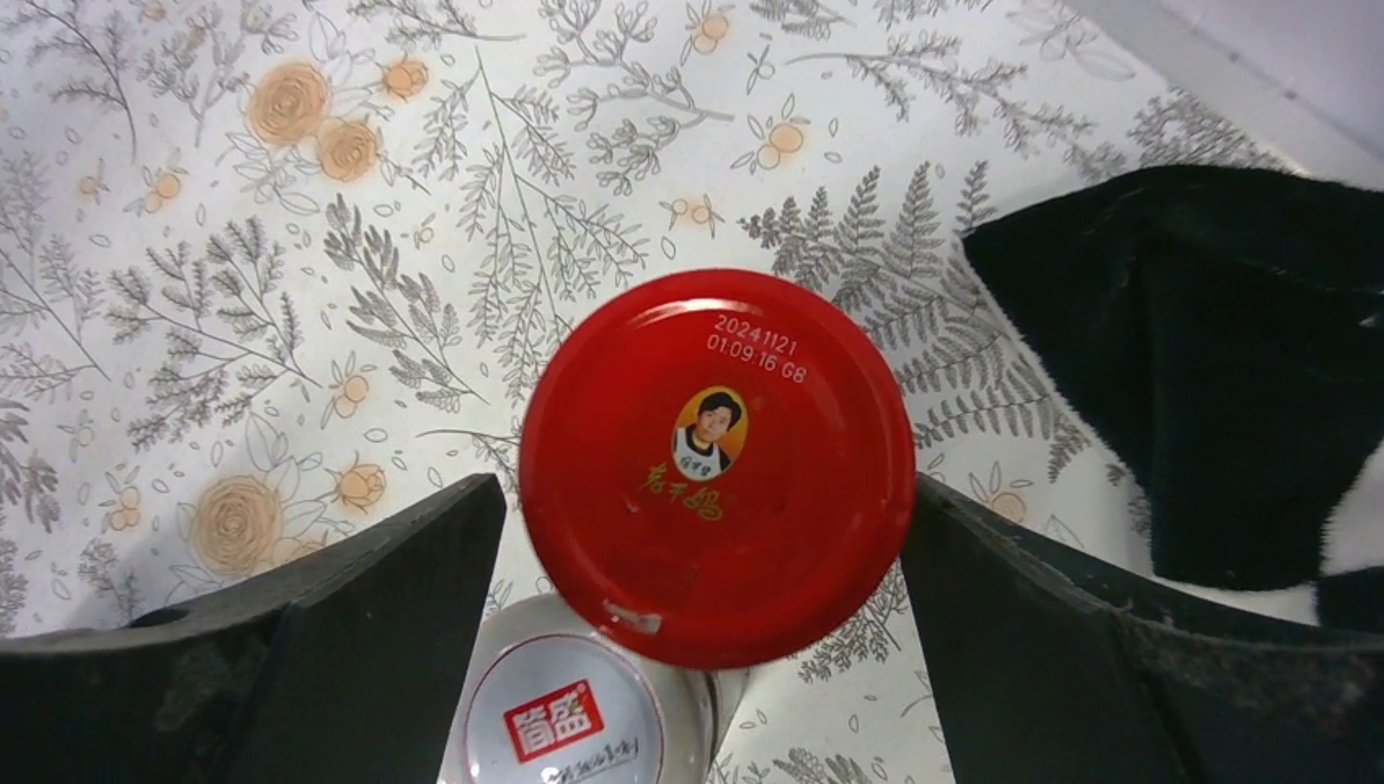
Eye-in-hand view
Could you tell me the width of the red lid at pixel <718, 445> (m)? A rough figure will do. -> 0.06
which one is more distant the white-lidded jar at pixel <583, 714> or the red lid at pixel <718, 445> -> white-lidded jar
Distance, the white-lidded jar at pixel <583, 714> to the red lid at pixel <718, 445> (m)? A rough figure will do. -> 0.07
